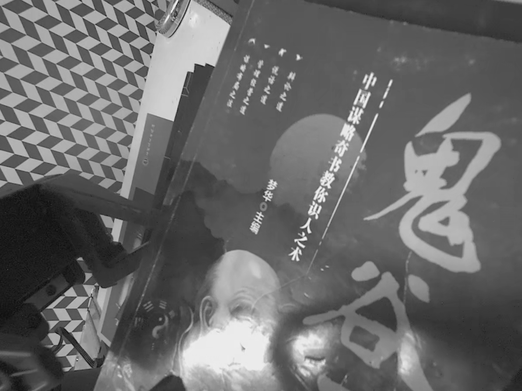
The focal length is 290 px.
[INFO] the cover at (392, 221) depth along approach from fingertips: 1.9cm
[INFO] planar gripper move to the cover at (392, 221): 2.7cm to the right, 4.6cm up
